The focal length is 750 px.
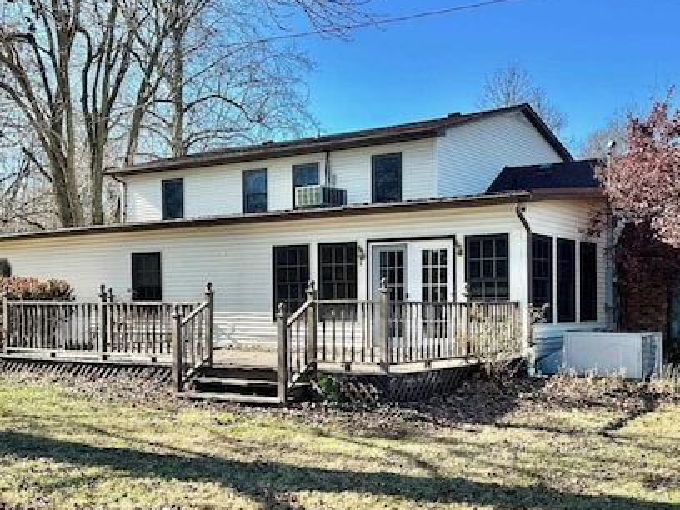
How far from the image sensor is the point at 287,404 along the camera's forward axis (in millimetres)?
9857

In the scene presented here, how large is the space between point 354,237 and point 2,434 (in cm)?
757

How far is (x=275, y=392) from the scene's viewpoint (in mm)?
10465

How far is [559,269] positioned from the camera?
13268 millimetres

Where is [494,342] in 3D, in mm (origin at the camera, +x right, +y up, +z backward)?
(2399, -1360, -11385)

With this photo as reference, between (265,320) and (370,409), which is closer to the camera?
(370,409)

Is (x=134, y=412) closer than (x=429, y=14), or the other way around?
(x=134, y=412)

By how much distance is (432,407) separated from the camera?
969 centimetres

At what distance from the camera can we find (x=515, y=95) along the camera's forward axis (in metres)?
34.8

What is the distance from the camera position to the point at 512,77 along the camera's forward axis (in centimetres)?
3500

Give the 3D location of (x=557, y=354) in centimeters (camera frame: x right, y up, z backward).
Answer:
(384, -175, -1283)

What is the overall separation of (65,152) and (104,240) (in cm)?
885

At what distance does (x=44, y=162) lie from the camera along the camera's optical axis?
3489 cm

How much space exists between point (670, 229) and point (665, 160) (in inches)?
52.5

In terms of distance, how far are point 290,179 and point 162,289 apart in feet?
12.7

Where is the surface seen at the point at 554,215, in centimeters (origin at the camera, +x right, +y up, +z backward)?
(381, 70, -1305)

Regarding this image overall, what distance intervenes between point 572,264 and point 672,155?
271 cm

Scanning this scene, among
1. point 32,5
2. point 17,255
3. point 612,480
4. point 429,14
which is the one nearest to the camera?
point 612,480

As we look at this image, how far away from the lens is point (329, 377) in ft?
32.6

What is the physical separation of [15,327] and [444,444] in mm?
9459

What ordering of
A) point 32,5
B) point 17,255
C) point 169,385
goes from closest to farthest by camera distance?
point 32,5 → point 169,385 → point 17,255

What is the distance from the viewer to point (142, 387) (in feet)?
38.2

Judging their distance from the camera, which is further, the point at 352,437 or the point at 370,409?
the point at 370,409
